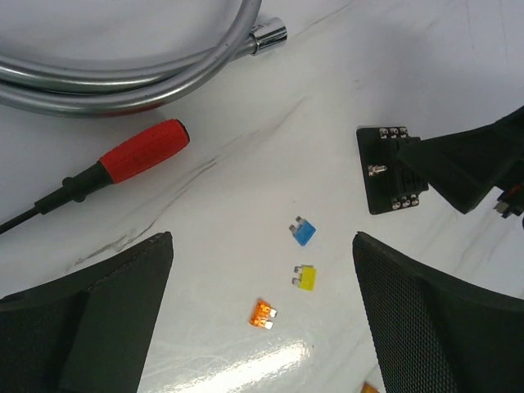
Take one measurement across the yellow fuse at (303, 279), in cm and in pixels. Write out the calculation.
Physical size ≈ 1.9 cm
Edge pixels: (302, 288), (306, 265)
Size in pixels = sqrt((306 - 302)^2 + (288 - 265)^2) = 23 px
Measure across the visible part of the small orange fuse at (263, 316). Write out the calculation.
Physical size ≈ 1.8 cm
Edge pixels: (259, 327), (268, 304)
Size in pixels = sqrt((268 - 259)^2 + (327 - 304)^2) = 25 px
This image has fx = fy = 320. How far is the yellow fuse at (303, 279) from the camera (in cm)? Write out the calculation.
Distance = focal length * physical size / size in pixels = 320 * 1.9 / 23 = 26.4 cm
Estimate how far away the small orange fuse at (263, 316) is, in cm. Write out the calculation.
Distance = focal length * physical size / size in pixels = 320 * 1.8 / 25 = 23.0 cm
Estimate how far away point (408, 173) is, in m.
0.314
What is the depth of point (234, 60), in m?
0.251
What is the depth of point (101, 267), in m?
0.101
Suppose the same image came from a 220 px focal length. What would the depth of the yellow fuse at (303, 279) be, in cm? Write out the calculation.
Distance = focal length * physical size / size in pixels = 220 * 1.9 / 23 = 18.2 cm
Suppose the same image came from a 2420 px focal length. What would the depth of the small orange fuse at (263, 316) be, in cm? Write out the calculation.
Distance = focal length * physical size / size in pixels = 2420 * 1.8 / 25 = 174.2 cm
